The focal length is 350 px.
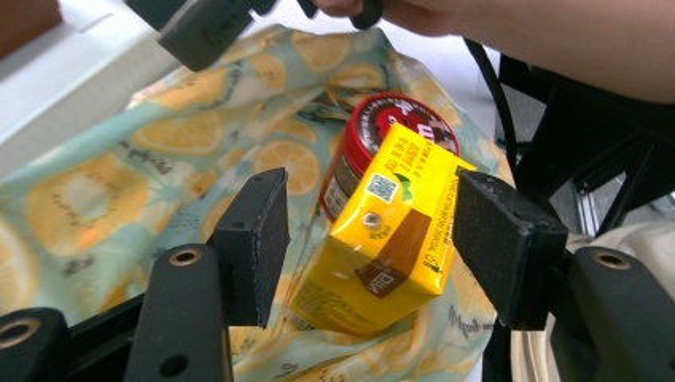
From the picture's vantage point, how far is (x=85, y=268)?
0.401 ft

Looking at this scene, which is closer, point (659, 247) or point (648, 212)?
point (659, 247)

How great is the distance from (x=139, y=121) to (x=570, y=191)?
1.679 metres

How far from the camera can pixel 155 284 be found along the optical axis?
6.2 cm

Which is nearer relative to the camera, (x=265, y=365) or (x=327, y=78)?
(x=265, y=365)

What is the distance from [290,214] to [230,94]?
0.090 m

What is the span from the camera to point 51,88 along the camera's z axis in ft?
0.759

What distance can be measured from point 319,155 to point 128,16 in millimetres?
202

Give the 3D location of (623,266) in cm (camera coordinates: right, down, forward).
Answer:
(5.4, 1.4, 6.5)

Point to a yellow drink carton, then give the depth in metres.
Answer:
(382, 231), 0.114 metres

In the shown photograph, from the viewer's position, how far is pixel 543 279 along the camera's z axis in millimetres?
73

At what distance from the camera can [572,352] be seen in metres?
0.064

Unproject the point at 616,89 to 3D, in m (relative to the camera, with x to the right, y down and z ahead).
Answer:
(0.239, -0.086, 0.291)

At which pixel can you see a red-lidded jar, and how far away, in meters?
(374, 131), 0.185 meters

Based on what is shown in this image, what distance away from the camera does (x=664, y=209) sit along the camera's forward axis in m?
1.437

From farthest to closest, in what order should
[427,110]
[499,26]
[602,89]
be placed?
[602,89]
[499,26]
[427,110]

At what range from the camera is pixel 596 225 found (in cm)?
132.8

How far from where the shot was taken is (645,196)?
121.1 centimetres

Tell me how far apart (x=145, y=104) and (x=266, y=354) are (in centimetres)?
11.0
